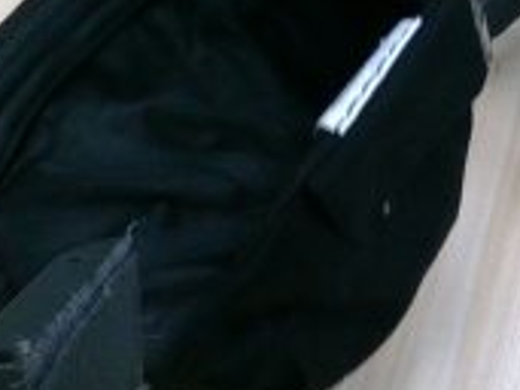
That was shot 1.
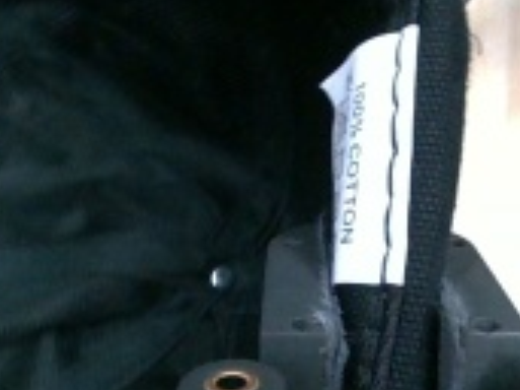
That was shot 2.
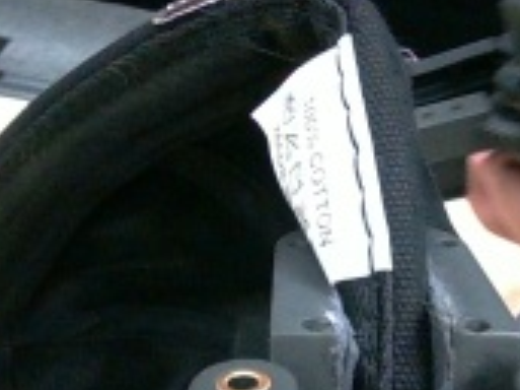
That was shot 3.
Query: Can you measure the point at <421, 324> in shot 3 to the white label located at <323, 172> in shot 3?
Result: Around 2.5 cm
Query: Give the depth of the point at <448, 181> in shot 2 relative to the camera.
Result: Around 8.2 cm
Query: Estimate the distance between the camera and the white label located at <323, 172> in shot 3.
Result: Around 9.3 cm
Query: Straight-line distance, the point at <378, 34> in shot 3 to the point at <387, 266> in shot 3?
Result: Around 3.4 cm
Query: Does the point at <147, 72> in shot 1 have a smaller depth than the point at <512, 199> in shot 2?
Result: No
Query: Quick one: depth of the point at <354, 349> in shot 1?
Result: Around 18.8 cm
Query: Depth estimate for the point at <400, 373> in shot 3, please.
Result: Around 8.2 cm
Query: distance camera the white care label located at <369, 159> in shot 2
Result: Around 8.5 cm
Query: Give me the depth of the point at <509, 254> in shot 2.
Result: Around 20.5 cm
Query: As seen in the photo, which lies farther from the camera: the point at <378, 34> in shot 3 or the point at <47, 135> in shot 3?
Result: The point at <47, 135> in shot 3
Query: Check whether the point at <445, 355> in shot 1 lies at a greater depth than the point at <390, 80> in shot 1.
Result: Yes
